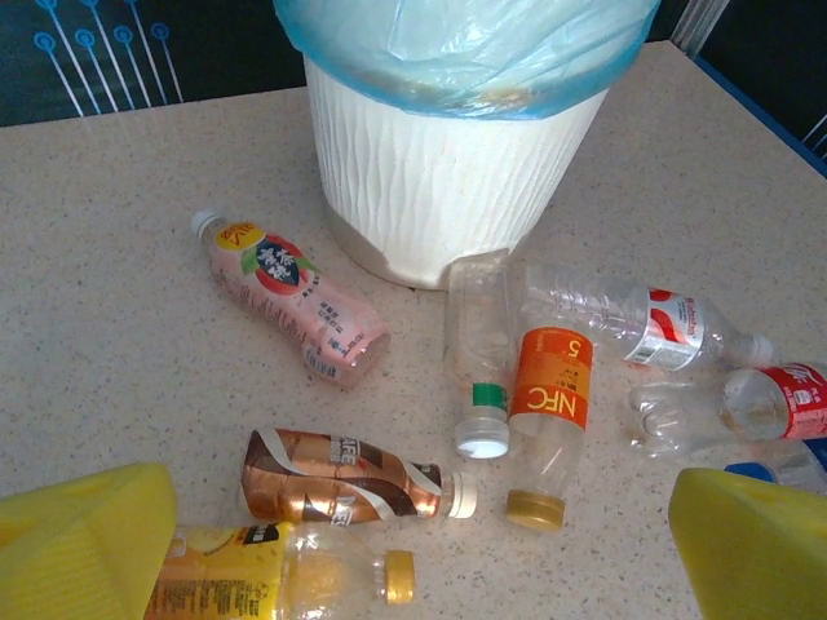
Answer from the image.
- L/R of the plastic bottle near x=260, y=268 w.r.t. gripper: Left.
- the white-capped bottle near x=655, y=328 side relative to gripper (left/right): Right.
- remaining stroke from the gripper tips to the red label near x=803, y=384: 27 centimeters.
